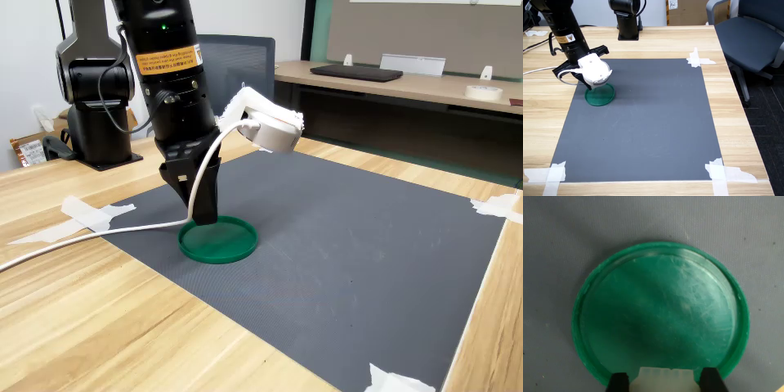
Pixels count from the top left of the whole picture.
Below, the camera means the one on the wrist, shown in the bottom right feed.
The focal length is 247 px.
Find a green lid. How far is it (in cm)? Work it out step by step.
Pixel: (661, 314)
Opposite edges: (572, 316), (748, 310)
Size in the image = sqrt((748 - 572)^2 + (316 - 310)^2) = 176 px
True size ≈ 8.9 cm
Depth = focal length * true size / size in the image = 247 * 8.9 / 176 = 12.5 cm
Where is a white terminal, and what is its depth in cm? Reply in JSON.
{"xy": [664, 377], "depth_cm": 10.0}
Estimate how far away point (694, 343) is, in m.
0.132
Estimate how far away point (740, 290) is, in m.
0.122
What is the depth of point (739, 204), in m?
0.113
